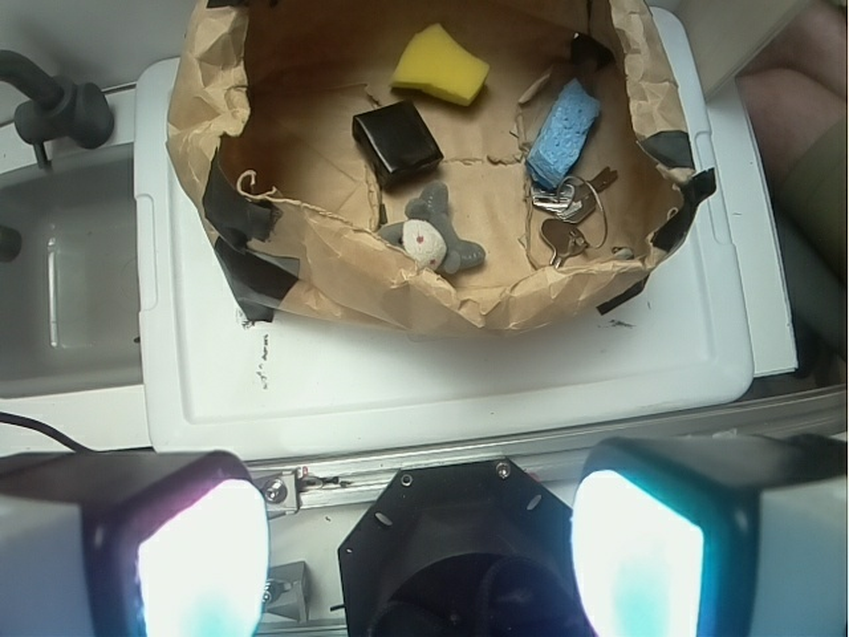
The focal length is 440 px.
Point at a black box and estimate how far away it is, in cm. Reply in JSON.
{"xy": [397, 142], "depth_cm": 27.3}
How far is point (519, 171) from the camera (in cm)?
29.5
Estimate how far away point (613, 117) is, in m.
0.266
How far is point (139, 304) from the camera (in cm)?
29.9
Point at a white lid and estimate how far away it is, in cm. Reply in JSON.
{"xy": [438, 380], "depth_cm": 28.7}
